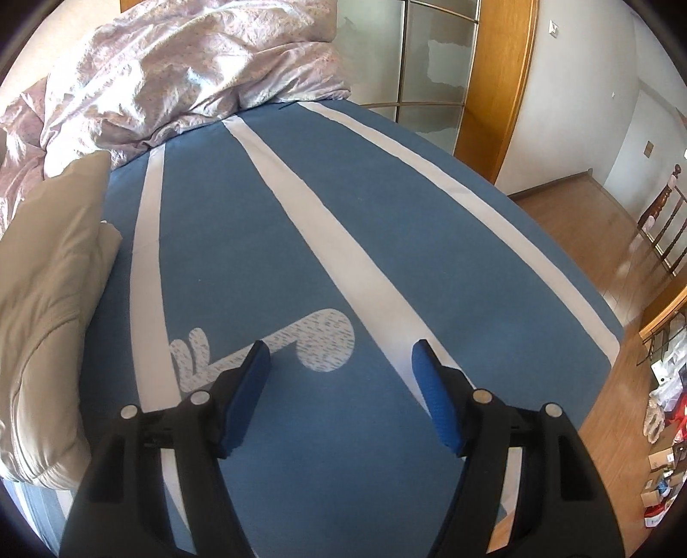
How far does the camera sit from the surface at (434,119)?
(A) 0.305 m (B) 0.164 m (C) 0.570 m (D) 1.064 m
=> D
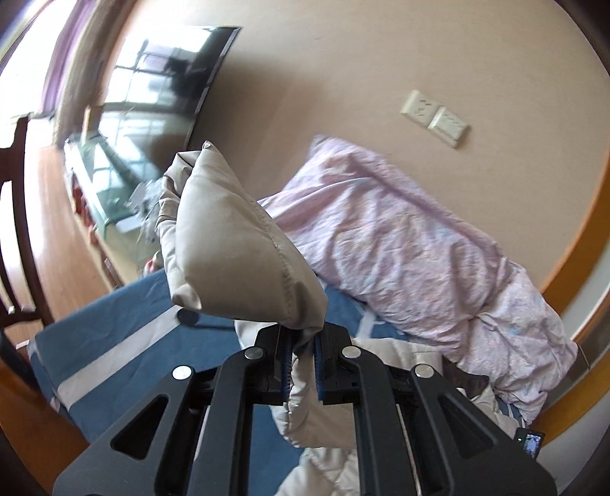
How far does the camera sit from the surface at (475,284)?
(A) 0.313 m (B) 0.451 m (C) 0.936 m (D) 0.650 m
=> B
